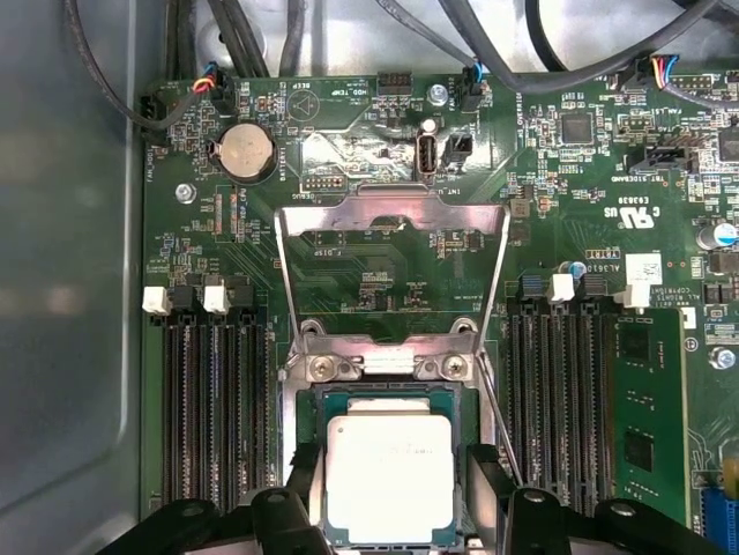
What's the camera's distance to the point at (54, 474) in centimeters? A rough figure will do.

Looks like 13 cm.

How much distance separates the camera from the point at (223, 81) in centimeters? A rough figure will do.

The point at (223, 81) sits about 16 cm away.

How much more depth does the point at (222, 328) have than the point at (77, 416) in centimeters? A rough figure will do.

3 cm.

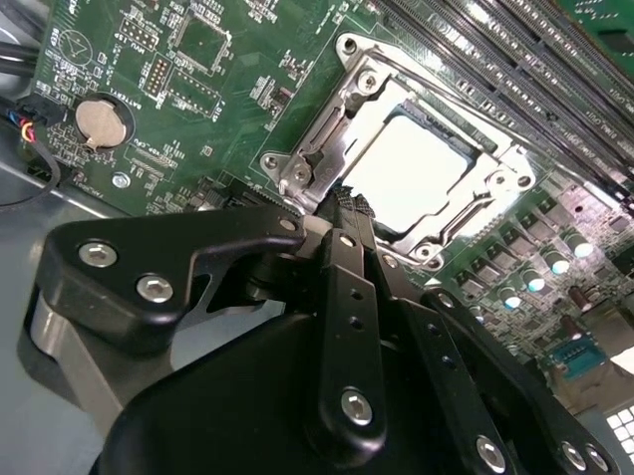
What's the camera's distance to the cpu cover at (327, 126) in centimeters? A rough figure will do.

Looks like 15 cm.

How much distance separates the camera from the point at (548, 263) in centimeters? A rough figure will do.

The point at (548, 263) sits about 19 cm away.

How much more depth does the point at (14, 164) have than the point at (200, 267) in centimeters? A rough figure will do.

8 cm.

